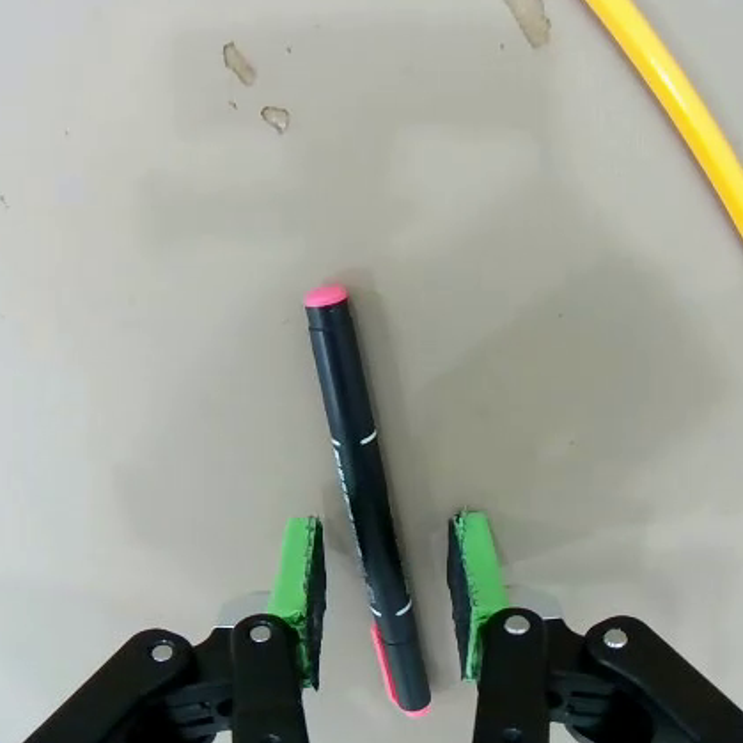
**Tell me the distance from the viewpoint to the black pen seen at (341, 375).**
5.4 in

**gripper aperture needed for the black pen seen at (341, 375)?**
0.4 in

